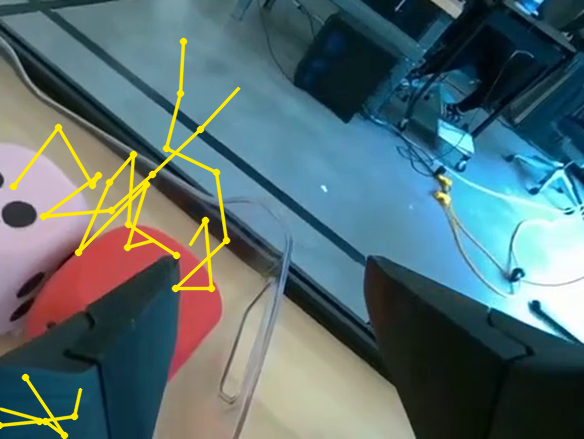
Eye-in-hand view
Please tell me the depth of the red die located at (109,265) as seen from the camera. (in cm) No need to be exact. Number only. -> 22
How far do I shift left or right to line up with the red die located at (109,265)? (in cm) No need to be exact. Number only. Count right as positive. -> -8
